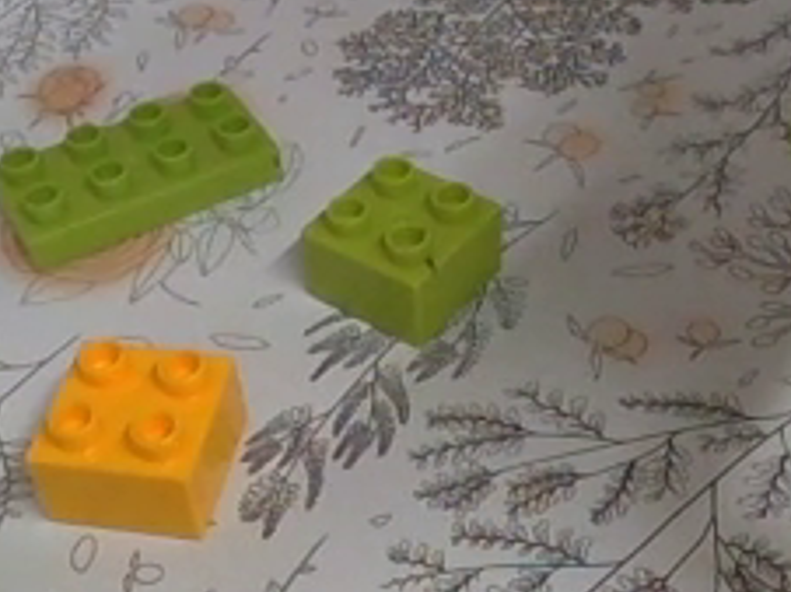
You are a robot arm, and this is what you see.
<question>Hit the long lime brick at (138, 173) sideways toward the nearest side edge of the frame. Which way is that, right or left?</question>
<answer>left</answer>
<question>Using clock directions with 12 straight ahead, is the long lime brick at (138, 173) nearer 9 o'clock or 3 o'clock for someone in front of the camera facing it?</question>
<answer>3 o'clock</answer>
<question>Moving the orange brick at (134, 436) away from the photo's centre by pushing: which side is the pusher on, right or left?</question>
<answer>right</answer>
